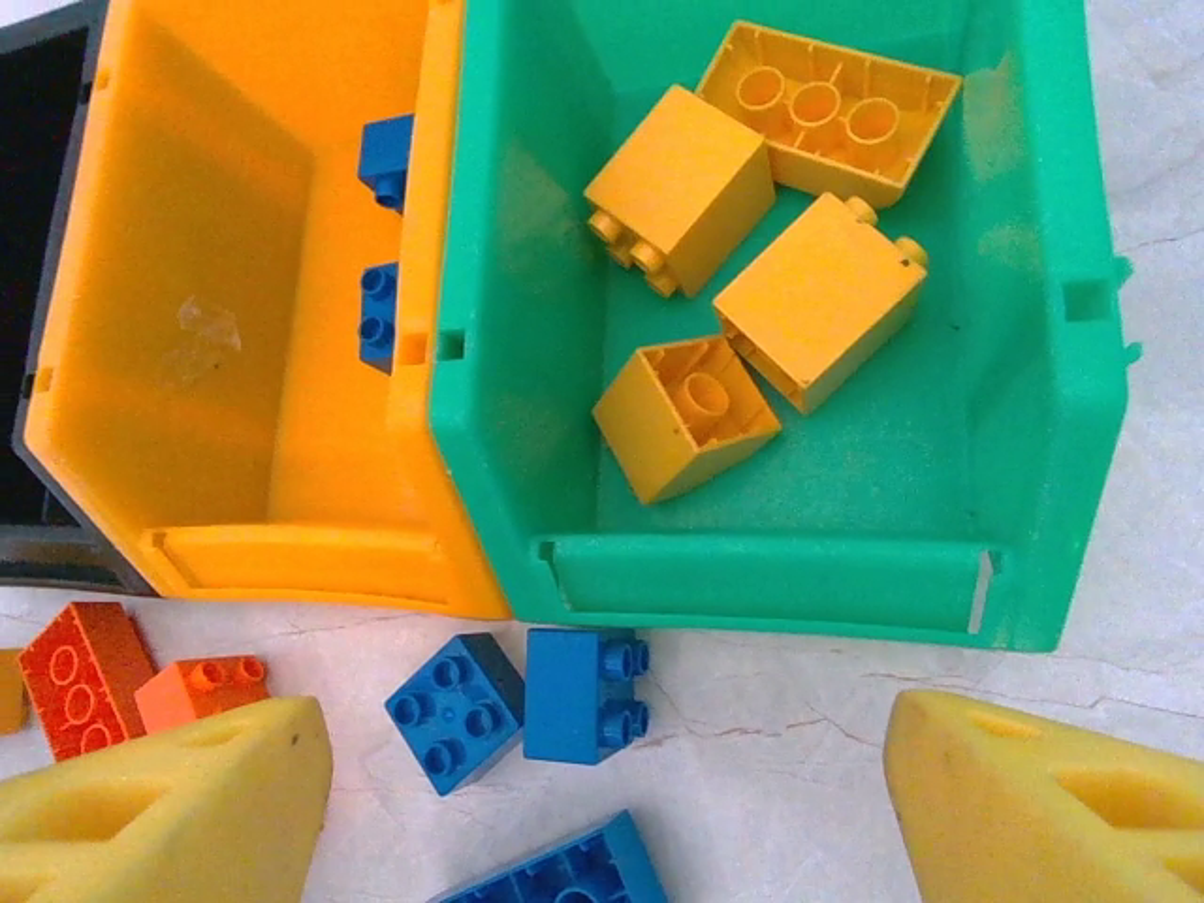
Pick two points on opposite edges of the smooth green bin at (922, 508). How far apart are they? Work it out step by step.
Actual size ≈ 12.1 cm
Edge pixels: (442, 290), (1120, 329)
Size in the image = √((1120 − 442)² + (329 − 290)²) = 679 px
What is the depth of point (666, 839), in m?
0.195
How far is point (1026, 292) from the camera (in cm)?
12.9
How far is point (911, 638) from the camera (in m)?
0.156
